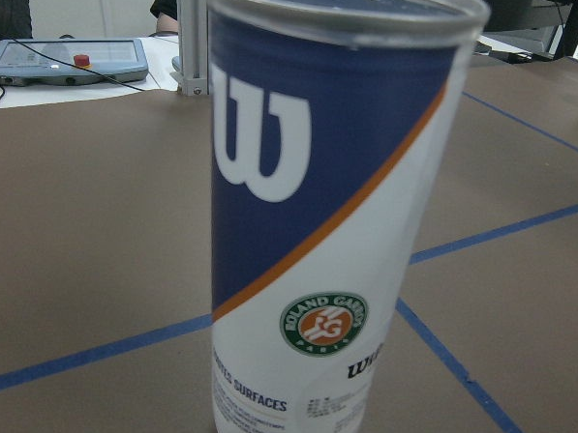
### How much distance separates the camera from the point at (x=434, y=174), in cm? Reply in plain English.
From the lens, the point at (x=434, y=174) is about 14.0 centimeters away.

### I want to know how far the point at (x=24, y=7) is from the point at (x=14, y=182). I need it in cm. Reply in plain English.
The vector from the point at (x=24, y=7) to the point at (x=14, y=182) has a length of 111.7 centimeters.

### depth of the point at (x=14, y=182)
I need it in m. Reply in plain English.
Looking through the camera, the point at (x=14, y=182) is about 0.408 meters away.

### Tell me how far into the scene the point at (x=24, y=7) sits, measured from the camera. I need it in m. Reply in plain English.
Along the camera's viewing axis, the point at (x=24, y=7) is 1.243 meters out.

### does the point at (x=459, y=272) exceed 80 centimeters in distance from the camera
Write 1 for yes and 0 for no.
0

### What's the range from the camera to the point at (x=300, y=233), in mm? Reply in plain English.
Measured from the camera, the point at (x=300, y=233) is 128 millimeters away.

